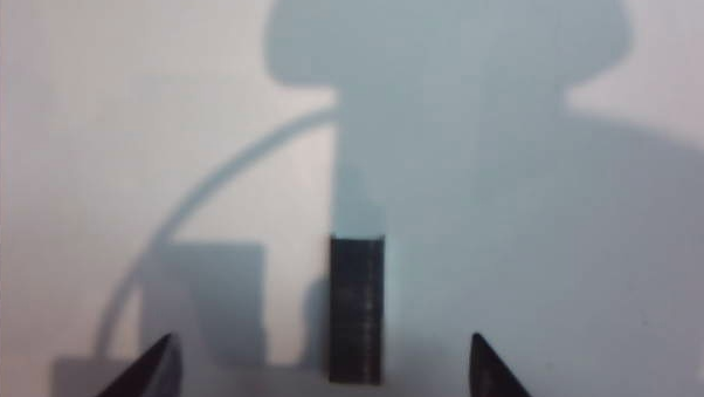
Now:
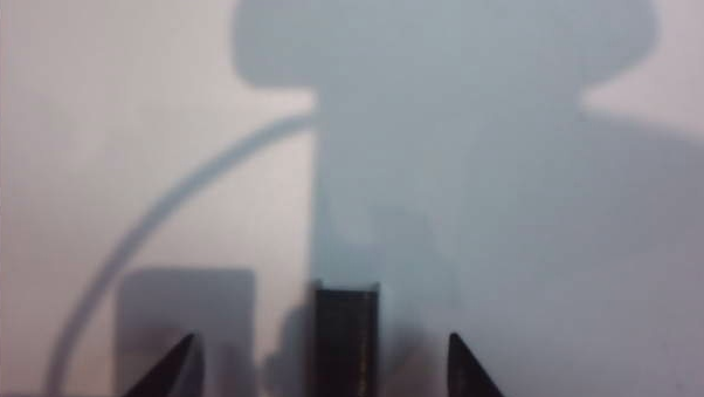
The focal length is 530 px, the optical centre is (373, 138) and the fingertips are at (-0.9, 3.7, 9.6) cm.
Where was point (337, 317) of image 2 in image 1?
[348, 262]
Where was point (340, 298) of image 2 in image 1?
[350, 245]
